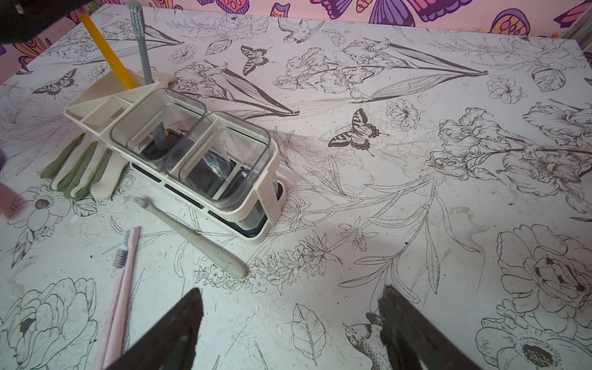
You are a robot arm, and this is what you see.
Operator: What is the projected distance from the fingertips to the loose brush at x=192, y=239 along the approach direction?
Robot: Around 13.5 centimeters to go.
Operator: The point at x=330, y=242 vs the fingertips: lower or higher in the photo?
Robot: In the photo, the point at x=330, y=242 appears higher than the fingertips.
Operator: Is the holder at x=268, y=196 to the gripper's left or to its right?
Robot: Looks like left.
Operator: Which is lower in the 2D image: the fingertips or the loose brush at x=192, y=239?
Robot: In the 2D image, the fingertips appear lower than the loose brush at x=192, y=239.
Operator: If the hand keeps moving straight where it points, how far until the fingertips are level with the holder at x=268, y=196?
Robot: 11.4 centimeters ahead.
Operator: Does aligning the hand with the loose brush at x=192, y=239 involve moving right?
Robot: No
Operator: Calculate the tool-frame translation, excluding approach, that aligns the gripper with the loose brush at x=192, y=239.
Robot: Move 12.2 centimeters to the left and 8.4 centimeters down.
